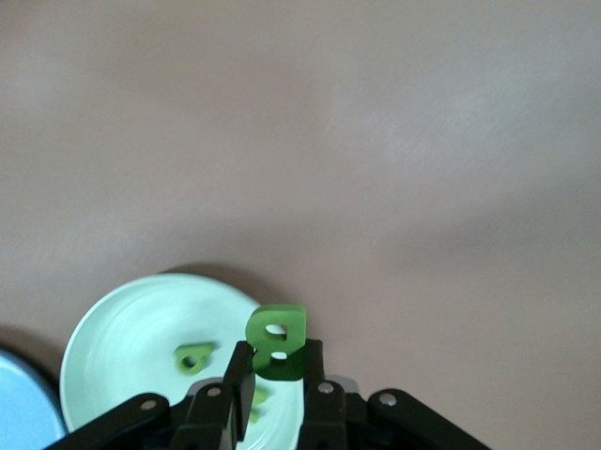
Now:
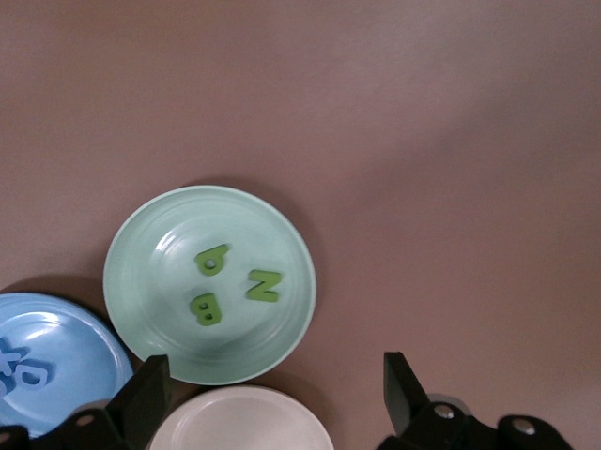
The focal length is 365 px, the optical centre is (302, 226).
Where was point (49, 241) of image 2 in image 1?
[25, 290]
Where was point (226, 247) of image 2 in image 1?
[213, 346]
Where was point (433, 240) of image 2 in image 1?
[459, 395]
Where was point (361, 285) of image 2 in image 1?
hidden
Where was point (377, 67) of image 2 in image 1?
[432, 182]
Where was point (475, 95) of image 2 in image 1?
[546, 238]
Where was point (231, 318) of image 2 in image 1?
hidden
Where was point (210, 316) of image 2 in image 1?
hidden
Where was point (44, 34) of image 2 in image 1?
[76, 76]
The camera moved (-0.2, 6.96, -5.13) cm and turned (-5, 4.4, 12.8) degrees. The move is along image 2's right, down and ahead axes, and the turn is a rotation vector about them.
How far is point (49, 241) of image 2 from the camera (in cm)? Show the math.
Match in image 1: (25, 290)
Lens distortion: small
With the camera's turn undone = (25, 290) rotated by (5, -4.4, -12.8) degrees = (3, 326)
Disparity in y = 326 - 241 = 85 px
Pixels from centre = 326 - 226 = 100 px
Depth = (focal length * move down - pixels from centre * move ahead) / disparity = (365 * 6.96 - 100 * (-5.13)) / 85 = (2540.4 - (-513)) / 85 = 3053.4 / 85 = 35.9 cm
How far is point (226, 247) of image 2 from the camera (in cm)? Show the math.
Match in image 1: (213, 346)
Lens distortion: small
With the camera's turn undone = (213, 346) rotated by (5, -4.4, -12.8) degrees = (211, 333)
Disparity in y = 333 - 247 = 86 px
Pixels from centre = 333 - 226 = 107 px
Depth = (focal length * move down - pixels from centre * move ahead) / disparity = (365 * 6.96 - 107 * (-5.13)) / 86 = (2540.4 - (-548.91)) / 86 = 3089.31 / 86 = 35.9 cm
